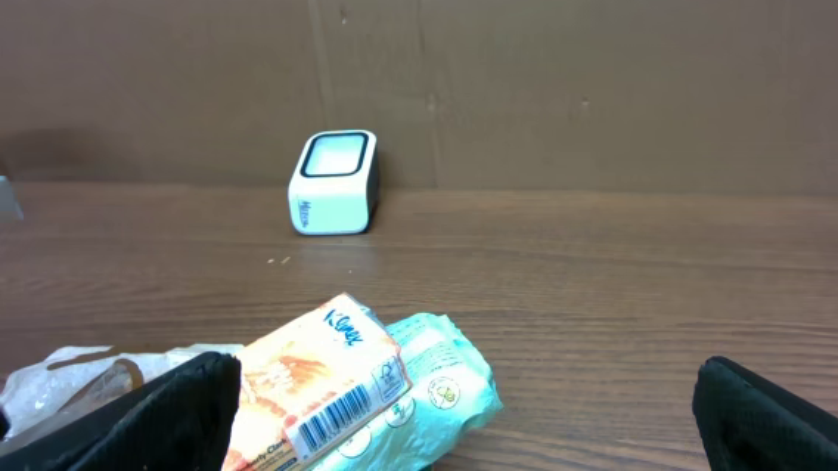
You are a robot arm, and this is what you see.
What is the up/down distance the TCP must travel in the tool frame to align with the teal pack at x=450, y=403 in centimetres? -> Move 7.8 centimetres down.
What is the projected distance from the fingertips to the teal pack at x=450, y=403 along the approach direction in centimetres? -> About 6.6 centimetres.
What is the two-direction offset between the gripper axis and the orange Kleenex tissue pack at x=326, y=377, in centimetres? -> Aligning the claw with the orange Kleenex tissue pack at x=326, y=377 in the gripper's own frame takes 5.3 centimetres to the left and 6.1 centimetres down.
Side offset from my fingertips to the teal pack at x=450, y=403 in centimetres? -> Close to 0.7 centimetres to the left.
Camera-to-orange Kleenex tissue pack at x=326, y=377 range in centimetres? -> Maybe 17.7 centimetres.
